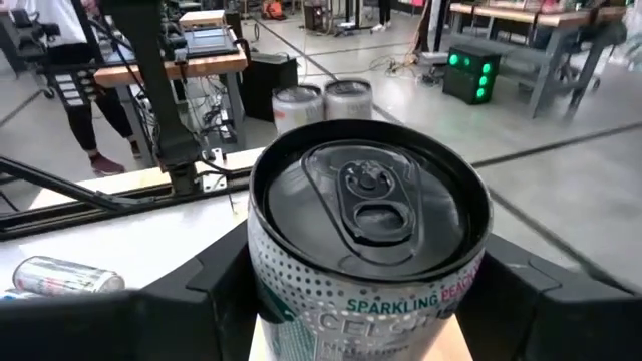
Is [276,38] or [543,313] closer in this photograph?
[543,313]

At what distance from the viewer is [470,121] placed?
9.383 ft

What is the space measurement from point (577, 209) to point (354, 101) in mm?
2041

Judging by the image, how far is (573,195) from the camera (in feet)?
6.279

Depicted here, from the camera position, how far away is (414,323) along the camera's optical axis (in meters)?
0.068

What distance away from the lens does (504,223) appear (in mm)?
1745

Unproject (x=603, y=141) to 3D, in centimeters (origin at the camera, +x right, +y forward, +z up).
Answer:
(215.6, 244.6, 28.1)

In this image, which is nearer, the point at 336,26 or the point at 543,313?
the point at 543,313

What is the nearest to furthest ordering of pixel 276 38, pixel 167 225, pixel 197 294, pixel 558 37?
pixel 197 294 → pixel 167 225 → pixel 558 37 → pixel 276 38

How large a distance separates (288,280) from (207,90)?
3.670m

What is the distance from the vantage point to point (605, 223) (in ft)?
5.597

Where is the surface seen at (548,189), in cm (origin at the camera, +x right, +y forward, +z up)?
(140.7, 198.4, -6.3)

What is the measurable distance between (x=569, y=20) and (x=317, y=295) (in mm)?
3187

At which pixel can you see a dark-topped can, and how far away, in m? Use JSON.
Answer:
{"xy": [366, 252], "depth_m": 0.070}

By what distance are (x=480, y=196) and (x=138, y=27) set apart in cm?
59.9

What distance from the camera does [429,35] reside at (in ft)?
14.070

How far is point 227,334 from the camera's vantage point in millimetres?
68

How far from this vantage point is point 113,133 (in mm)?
2819
